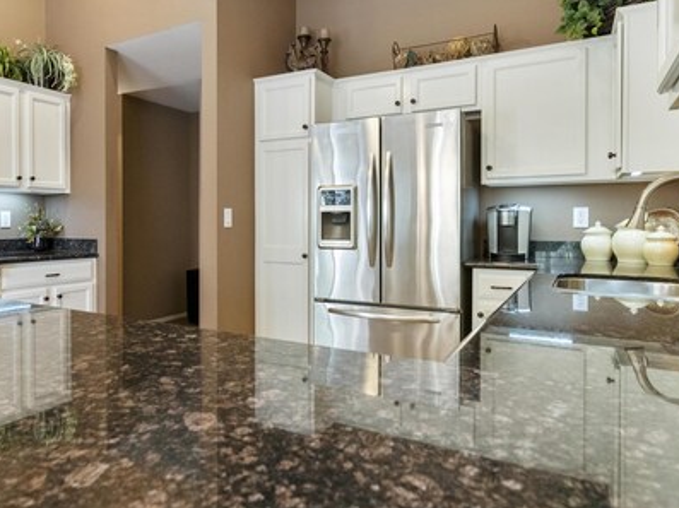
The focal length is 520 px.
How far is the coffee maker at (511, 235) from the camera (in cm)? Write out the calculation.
Edge pixels: (510, 204), (510, 260)
True span ≈ 34.0 cm
Span in pixels = 260 − 204 = 56 px
Depth = focal length × true span / span in pixels = 520 × 34.0 / 56 = 315.7 cm
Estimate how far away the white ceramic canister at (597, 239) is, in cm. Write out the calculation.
Edge pixels: (597, 221), (596, 263)
True span ≈ 22.5 cm
Span in pixels = √((597 − 596)² + (263 − 221)²) = 42 px
Depth = focal length × true span / span in pixels = 520 × 22.5 / 42 = 278.6 cm
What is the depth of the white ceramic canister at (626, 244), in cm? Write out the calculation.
Edge pixels: (620, 224), (620, 265)
True span ≈ 20.5 cm
Span in pixels = 265 − 224 = 41 px
Depth = focal length × true span / span in pixels = 520 × 20.5 / 41 = 260.0 cm
